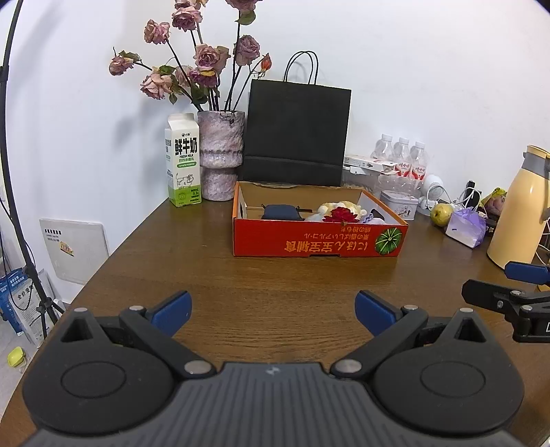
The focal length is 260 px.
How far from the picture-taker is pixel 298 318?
318 millimetres

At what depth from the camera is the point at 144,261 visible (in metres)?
0.40

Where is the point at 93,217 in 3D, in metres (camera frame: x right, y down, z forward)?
(-0.708, -0.046, 0.827)

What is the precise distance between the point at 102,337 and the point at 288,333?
25.7 cm

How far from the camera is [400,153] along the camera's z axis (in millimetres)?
704

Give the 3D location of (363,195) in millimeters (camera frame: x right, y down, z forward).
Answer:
(235, -90, 645)

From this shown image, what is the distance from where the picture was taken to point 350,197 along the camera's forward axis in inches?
25.83

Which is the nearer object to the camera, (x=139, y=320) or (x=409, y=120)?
(x=139, y=320)

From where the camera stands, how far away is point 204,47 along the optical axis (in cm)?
43.2

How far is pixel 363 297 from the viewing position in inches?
5.04

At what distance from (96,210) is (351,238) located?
907 mm

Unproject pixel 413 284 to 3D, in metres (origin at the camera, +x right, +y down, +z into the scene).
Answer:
(0.244, 0.097, 0.393)

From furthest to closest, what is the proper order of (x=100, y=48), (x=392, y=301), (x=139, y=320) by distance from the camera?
(x=100, y=48) > (x=392, y=301) > (x=139, y=320)

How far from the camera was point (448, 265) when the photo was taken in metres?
0.46

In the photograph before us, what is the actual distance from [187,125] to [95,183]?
49.5 centimetres

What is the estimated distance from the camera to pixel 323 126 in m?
0.60

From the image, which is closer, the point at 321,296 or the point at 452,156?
the point at 321,296

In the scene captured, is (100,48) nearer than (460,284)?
No

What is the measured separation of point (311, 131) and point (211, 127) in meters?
0.25

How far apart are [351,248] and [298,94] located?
1.299 feet

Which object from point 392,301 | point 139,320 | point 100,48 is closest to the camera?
point 139,320

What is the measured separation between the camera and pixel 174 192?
2.002 feet

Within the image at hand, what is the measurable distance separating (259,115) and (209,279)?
424 mm
